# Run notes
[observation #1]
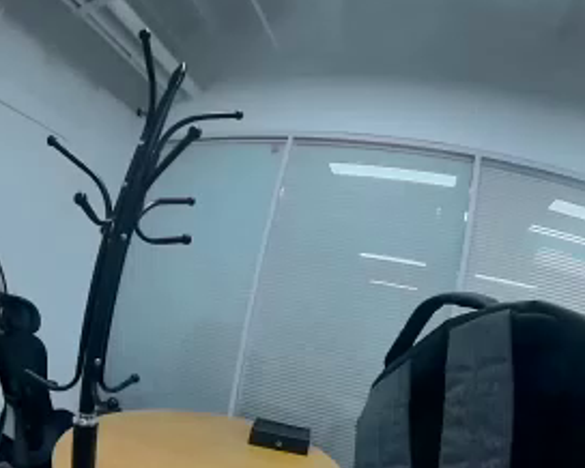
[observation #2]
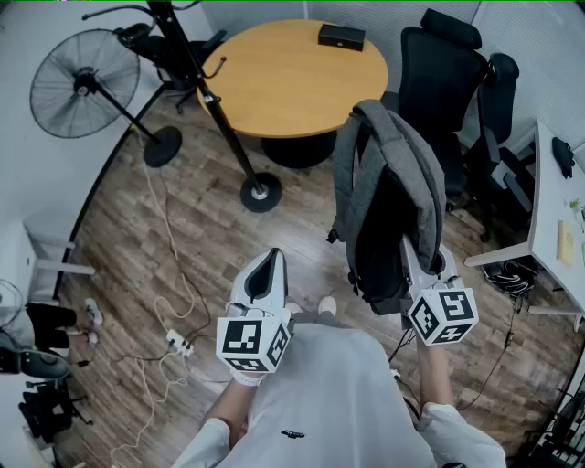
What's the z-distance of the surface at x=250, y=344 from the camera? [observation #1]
It's roughly 5.7 ft from the lens.
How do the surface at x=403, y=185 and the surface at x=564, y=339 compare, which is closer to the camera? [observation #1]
The surface at x=564, y=339 is closer to the camera.
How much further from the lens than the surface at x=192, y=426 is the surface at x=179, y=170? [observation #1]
Around 3.9 ft deeper.
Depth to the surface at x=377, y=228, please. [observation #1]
Close to 5.8 ft.
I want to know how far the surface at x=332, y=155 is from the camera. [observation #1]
Estimated at 6.6 ft.
